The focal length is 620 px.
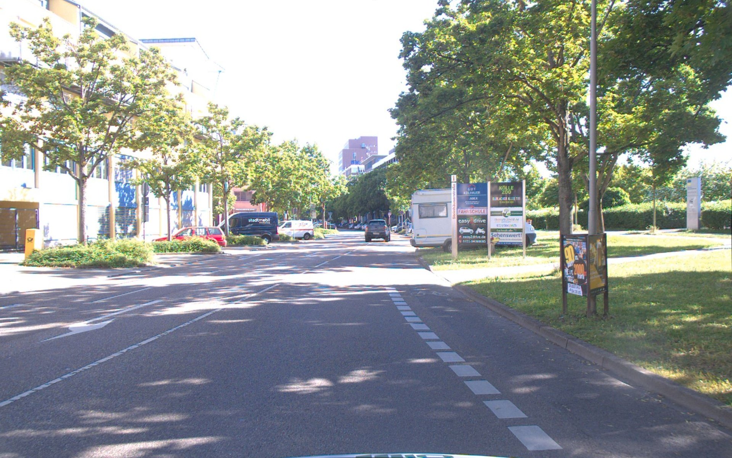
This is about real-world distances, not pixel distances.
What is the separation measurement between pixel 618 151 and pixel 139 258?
18734mm

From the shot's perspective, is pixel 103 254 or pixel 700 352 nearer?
pixel 700 352

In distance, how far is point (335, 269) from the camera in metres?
21.2

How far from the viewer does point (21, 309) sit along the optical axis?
1266cm

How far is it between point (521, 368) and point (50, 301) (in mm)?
11518

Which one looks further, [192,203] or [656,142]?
[192,203]

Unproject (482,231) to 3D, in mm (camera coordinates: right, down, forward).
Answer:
(4232, 241, 23660)

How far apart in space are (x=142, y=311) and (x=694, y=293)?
1070 cm

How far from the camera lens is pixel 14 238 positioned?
3339 cm

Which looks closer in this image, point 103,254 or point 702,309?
point 702,309

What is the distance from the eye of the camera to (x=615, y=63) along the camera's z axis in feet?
31.4

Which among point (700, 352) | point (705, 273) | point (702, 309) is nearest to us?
point (700, 352)

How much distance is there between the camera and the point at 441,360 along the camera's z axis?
7221 mm

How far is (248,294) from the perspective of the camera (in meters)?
13.8

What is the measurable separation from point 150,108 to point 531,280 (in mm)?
17458

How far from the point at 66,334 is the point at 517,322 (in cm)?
686

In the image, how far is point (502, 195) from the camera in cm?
2337

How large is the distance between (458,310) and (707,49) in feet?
19.0

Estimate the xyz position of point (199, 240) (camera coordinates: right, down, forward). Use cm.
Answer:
(-968, 81, 3466)

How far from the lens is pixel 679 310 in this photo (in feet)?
32.6

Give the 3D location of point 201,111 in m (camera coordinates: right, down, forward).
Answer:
(-14.86, -9.45, 53.80)

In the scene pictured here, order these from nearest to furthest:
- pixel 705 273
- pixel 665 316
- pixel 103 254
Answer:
pixel 665 316, pixel 705 273, pixel 103 254

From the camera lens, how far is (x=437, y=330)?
9.18 m
